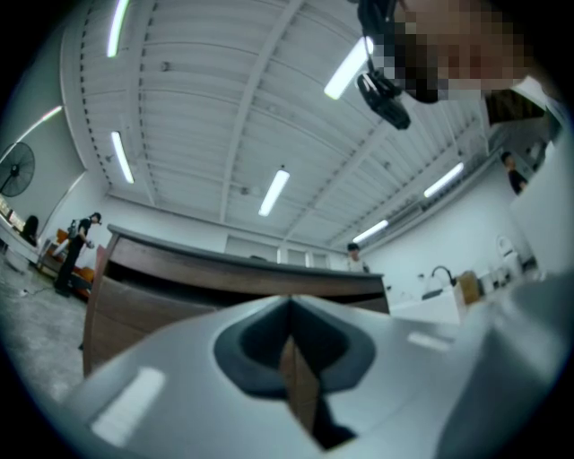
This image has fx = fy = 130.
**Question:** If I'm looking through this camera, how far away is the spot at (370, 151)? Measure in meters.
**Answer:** 1.75

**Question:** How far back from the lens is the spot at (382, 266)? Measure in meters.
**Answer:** 3.98

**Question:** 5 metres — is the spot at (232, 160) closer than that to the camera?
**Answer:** Yep.

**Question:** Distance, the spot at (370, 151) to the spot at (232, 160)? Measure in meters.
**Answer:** 2.20

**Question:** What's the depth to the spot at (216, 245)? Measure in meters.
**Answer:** 3.13

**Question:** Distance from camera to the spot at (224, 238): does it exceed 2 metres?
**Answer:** Yep.

